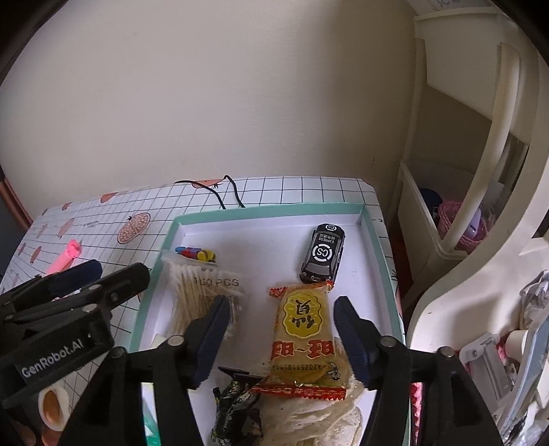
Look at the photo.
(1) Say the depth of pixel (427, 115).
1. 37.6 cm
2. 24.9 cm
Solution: 2
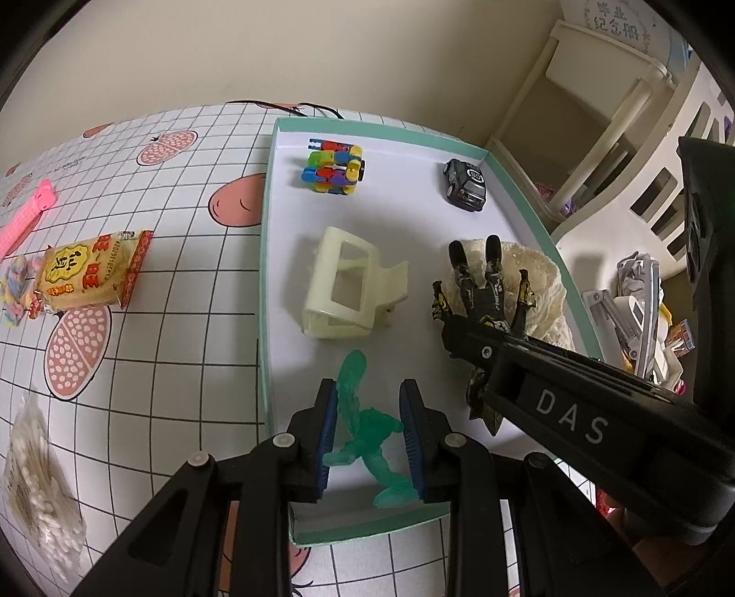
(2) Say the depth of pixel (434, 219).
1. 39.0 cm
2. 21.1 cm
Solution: 2
